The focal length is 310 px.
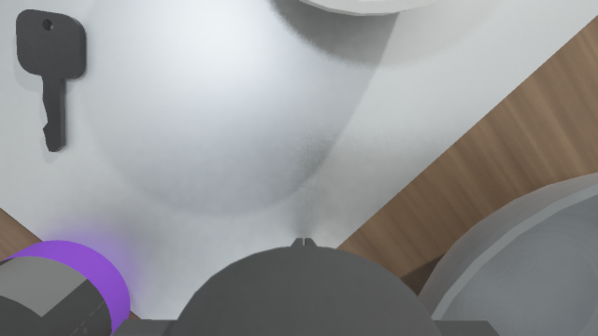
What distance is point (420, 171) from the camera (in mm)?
134

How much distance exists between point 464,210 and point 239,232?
10.1 cm

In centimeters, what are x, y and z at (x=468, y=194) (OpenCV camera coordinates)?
(7.5, 1.2, 13.7)

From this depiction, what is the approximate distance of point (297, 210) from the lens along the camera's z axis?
13.7cm

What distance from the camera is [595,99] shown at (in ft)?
0.421

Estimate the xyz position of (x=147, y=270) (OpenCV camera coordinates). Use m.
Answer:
(-0.070, 0.047, 0.143)

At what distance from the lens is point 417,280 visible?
0.145 metres

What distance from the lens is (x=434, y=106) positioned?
0.420 feet

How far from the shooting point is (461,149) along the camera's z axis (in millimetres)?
132

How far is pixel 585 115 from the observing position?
0.425 ft

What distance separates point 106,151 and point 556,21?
189mm

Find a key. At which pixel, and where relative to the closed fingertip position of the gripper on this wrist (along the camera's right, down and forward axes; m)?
(51,63), offset (-0.098, -0.074, -0.017)

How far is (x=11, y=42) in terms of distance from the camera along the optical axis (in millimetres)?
122
